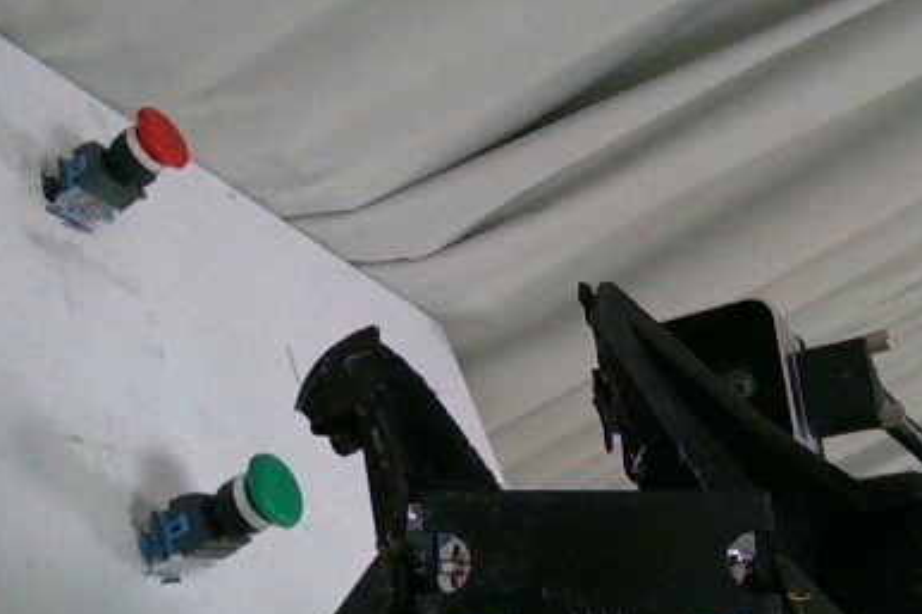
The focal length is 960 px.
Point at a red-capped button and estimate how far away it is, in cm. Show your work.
Location: (163, 142)
Endpoints: (136, 114), (187, 164)
Size in pixels = √((187 - 136)² + (164 - 114)²) = 71 px
Actual size ≈ 3.7 cm
Distance = focal length × actual size / size in pixels = 960 × 3.7 / 71 = 50.0 cm
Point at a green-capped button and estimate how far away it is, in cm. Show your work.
Location: (275, 493)
Endpoints: (274, 457), (274, 524)
Size in pixels = 524 - 457 = 67 px
Actual size ≈ 3.3 cm
Distance = focal length × actual size / size in pixels = 960 × 3.3 / 67 = 47.3 cm
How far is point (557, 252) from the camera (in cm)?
95.2
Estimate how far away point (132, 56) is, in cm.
58.9
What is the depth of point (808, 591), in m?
0.090
